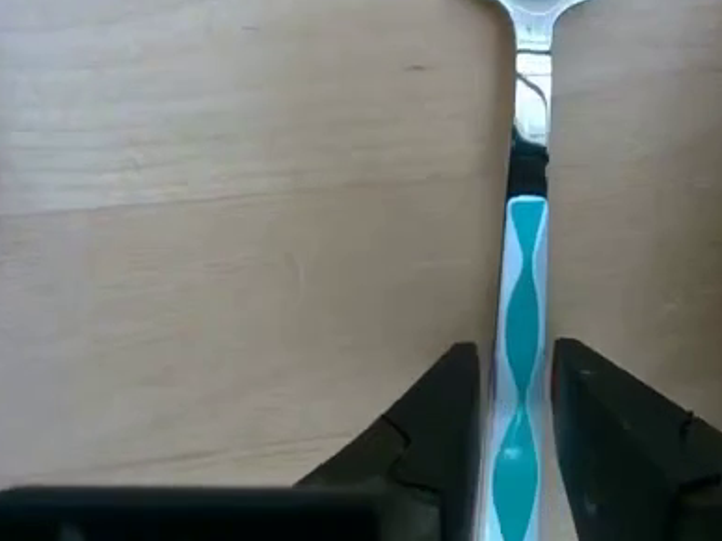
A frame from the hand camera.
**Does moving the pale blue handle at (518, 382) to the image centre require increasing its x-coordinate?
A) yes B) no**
B)

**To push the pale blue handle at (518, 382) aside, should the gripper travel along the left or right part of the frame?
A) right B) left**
A)

